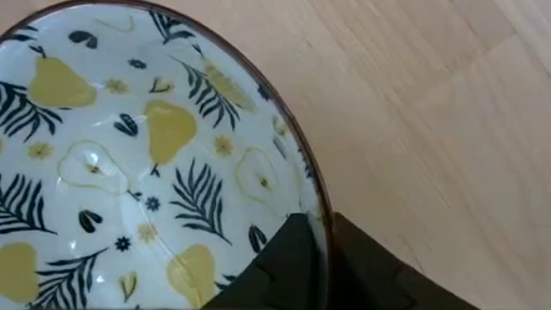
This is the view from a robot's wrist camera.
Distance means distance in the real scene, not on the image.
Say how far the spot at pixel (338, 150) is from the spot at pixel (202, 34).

61 mm

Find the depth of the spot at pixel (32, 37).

126 mm

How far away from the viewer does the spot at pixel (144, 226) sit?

154 mm

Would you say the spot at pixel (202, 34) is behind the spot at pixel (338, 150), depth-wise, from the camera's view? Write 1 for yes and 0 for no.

0

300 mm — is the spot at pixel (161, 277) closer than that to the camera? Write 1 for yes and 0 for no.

1

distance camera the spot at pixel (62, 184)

155 mm

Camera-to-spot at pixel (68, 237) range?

155 mm

